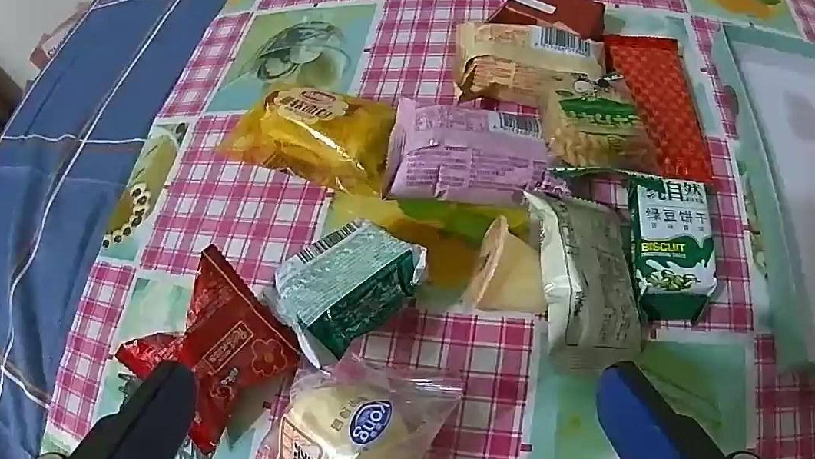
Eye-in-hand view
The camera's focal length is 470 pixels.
If this picture were projected onto a screen, which side would the red packet @ (544,4) be on for the audience in front: right or left?
=> Right.
Splitting the image with a vertical line between the yellow packet @ (322,136) and the pink packet @ (450,154), is the pink packet @ (450,154) in the left or right part?
=> Right.
In a left-right flipped copy of this picture, which side would the green packet @ (672,233) be on relative to the yellow packet @ (322,136), left or right?
=> Left.
Suppose the picture is drawn on a screen starting at its top row. Which shows up first, the green packet @ (672,233) or the red packet @ (544,4)?
=> The red packet.
If you cropped rows off the top of the photo one at a time, which of the red packet @ (544,4) or the pink packet @ (450,154) would disappear first?
=> The red packet.
Measuring how far the green packet @ (672,233) is from the pink packet @ (450,154), with the tape's end hooked on the pink packet @ (450,154), which way does the tape run across the photo: right or left?
=> Right.
